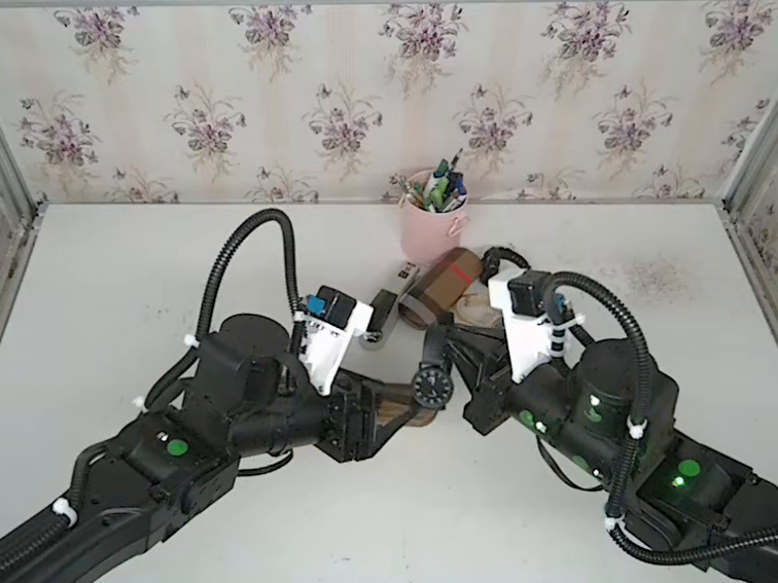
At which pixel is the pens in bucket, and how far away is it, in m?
(445, 189), 1.070 m
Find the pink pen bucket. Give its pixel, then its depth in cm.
(427, 235), 108.7 cm
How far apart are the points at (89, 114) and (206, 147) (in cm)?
17.7
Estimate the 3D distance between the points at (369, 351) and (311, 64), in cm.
41.7
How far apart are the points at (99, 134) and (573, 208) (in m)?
0.768
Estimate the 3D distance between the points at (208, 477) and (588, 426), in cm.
28.8
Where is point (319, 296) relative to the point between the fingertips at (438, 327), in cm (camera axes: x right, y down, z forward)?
-11.1, -3.1, -4.3
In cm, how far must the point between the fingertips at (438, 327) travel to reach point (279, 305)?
15.9
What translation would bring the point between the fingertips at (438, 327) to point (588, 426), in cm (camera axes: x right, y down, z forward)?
9.8, 6.5, -14.7
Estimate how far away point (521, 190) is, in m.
1.256
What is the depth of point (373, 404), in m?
0.651
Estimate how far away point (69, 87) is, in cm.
109.2
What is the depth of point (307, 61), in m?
1.071
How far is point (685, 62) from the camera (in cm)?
108.4
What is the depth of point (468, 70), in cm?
108.3
